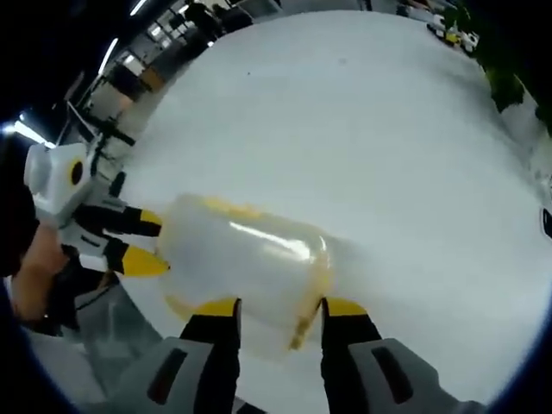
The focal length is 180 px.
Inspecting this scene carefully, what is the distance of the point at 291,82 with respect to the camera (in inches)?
10.48

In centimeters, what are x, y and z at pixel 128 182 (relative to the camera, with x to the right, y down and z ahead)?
(-46.8, -9.4, 42.4)

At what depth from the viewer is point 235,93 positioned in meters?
0.32

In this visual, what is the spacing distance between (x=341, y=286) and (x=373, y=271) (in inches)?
1.43

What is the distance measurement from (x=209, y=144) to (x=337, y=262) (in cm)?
27.9

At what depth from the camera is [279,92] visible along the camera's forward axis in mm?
268

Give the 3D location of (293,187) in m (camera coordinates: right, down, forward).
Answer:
(0.017, -0.029, 0.211)

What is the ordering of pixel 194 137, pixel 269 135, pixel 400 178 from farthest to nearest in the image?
pixel 194 137, pixel 269 135, pixel 400 178

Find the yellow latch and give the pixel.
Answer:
(310, 297)

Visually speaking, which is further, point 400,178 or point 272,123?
point 272,123

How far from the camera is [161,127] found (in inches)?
16.68

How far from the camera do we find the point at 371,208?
17.3 cm

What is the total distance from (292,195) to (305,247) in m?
0.06

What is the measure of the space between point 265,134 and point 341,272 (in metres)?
0.21

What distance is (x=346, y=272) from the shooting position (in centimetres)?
16.6

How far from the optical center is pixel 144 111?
2.73 m

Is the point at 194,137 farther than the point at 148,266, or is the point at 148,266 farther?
the point at 194,137

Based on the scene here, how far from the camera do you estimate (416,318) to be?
12.3 cm
